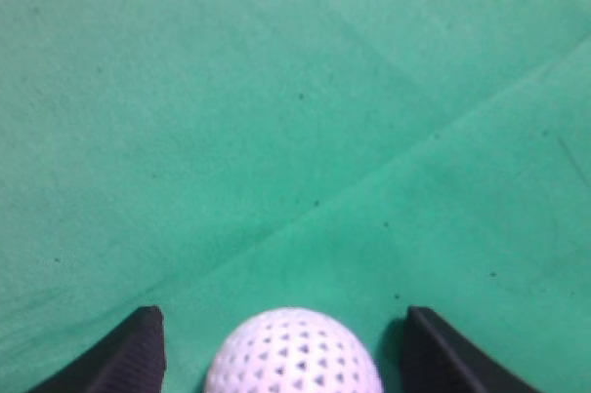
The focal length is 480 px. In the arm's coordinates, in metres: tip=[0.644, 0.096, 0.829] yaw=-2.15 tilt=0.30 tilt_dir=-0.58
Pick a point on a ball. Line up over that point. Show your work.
Ball: at (294, 385)
Where the gripper would land: (287, 343)
Gap right in the picture ≈ 0.001 m
Gap up in the picture ≈ 0.002 m
Picture right, in the arm's axes = (cos(yaw), sin(yaw)) = (cos(-2.15), sin(-2.15)) = (-0.547, -0.837)
Picture up, in the arm's axes = (-sin(yaw), cos(yaw)) = (0.837, -0.547)
Move = gap right × picture right + gap up × picture up = 0.001 × (-0.547, -0.837) + 0.002 × (0.837, -0.547) = (0.001, -0.002) m
Goal = tip + move = (0.644, 0.096) + (0.001, -0.002) = (0.645, 0.094) m
Distance to move = √(0.001² + (-0.002)²) = 0.002 m
Lined up already (within 0.02 m)? 0.002 < 0.02, so yes
